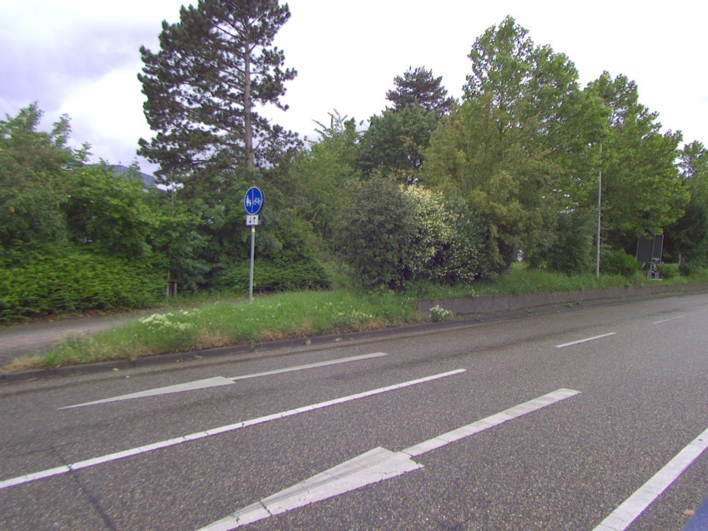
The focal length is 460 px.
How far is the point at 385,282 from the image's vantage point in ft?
46.5

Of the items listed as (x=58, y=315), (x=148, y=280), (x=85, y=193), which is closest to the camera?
(x=58, y=315)

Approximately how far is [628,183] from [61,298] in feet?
81.3

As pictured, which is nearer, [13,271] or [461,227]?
[13,271]

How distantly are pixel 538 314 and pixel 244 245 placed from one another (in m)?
11.5

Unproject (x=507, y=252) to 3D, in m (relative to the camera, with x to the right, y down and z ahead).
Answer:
(5.35, -0.44, 15.87)

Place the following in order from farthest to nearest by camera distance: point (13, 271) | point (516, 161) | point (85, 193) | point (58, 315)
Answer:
1. point (516, 161)
2. point (85, 193)
3. point (58, 315)
4. point (13, 271)

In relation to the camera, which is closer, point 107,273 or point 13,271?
point 13,271

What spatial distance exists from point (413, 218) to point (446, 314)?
8.87 ft

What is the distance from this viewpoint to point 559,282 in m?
17.3

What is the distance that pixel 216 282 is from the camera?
720 inches

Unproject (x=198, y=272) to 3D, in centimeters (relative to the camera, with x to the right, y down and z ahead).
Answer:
(-601, 25, 1790)

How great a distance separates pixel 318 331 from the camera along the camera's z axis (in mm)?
9455

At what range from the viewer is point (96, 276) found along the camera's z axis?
1249cm

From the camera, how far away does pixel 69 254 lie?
12.0 metres

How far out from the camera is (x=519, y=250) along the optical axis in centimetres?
1790

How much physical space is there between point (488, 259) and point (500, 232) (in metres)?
0.91

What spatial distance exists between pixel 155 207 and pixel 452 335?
439 inches

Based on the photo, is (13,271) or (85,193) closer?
(13,271)

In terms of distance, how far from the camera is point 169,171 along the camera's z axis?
67.5 ft

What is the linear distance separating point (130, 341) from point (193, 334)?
3.11 feet

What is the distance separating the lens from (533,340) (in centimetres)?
940

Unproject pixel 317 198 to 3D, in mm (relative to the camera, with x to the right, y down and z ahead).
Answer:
(-2332, -4204, 29960)
